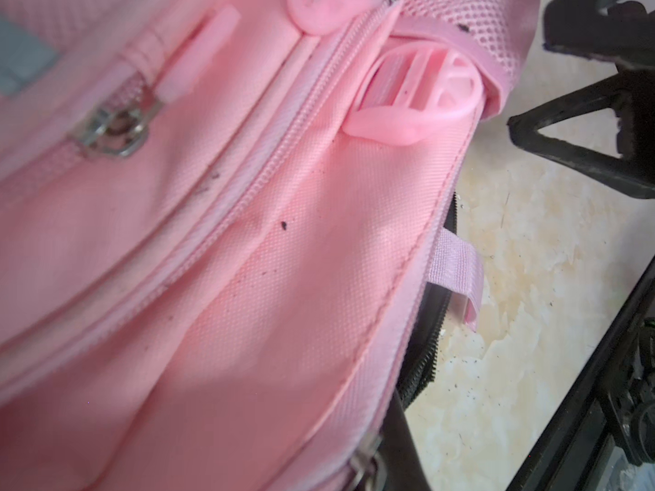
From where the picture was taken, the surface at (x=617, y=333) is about 11 inches away.
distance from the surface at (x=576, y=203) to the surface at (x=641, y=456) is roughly 8 inches
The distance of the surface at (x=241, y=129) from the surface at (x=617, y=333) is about 15 inches.
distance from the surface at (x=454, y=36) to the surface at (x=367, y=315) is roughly 4 inches
